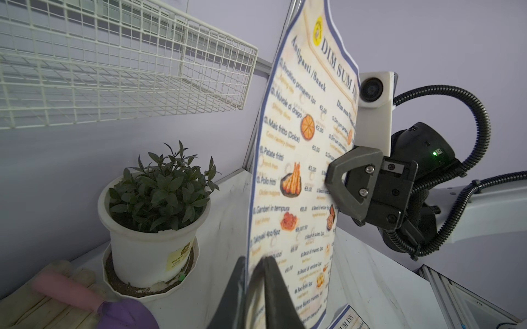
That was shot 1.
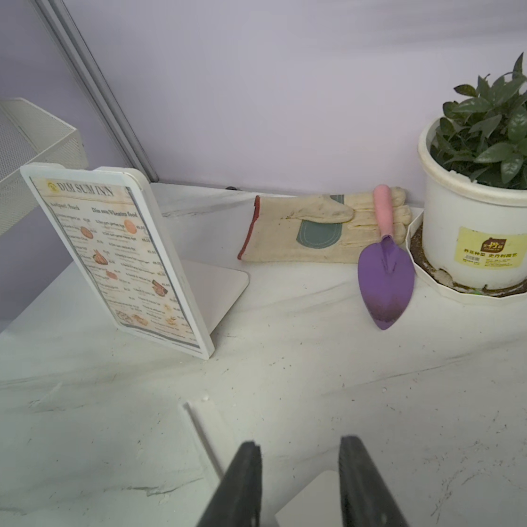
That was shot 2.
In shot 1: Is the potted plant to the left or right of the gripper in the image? left
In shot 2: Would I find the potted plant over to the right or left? right
